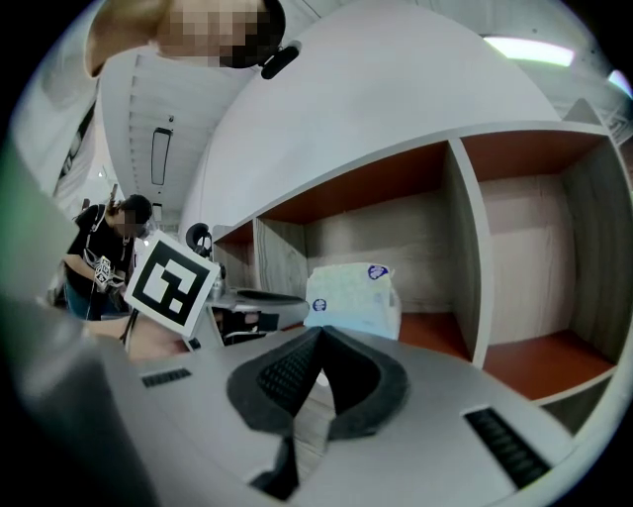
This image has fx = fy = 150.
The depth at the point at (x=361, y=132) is 26.7 centimetres.
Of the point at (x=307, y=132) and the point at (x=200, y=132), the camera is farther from the point at (x=200, y=132).
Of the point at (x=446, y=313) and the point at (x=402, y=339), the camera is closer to the point at (x=402, y=339).
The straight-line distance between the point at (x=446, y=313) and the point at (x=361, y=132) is 38.1 centimetres.
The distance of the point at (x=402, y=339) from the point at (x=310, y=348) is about 13.4 centimetres.
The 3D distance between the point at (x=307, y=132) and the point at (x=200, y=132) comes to 209.7 centimetres.
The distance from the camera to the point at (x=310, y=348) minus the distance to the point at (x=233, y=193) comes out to -57.7 centimetres.
